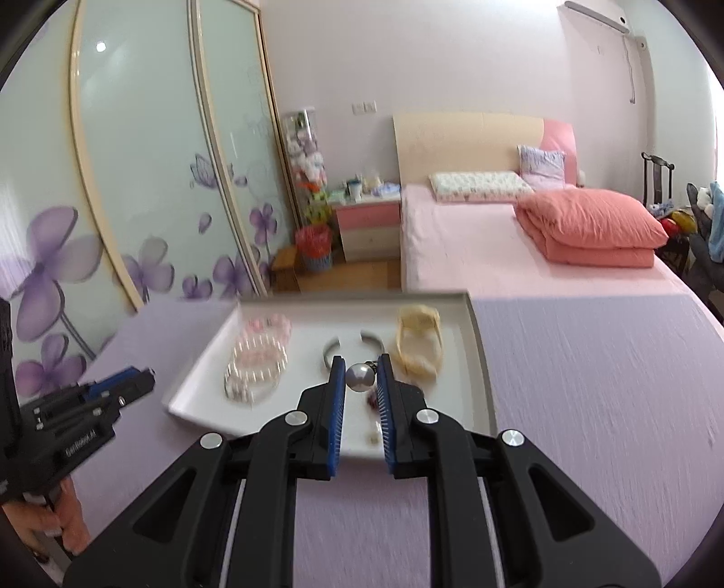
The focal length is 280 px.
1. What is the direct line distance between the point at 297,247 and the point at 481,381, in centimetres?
181.1 centimetres
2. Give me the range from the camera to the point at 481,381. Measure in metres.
0.233 metres
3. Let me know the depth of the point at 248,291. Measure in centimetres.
158.8 centimetres
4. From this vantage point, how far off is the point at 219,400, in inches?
10.7 inches
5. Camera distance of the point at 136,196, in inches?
30.3 inches
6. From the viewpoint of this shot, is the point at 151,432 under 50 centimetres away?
yes
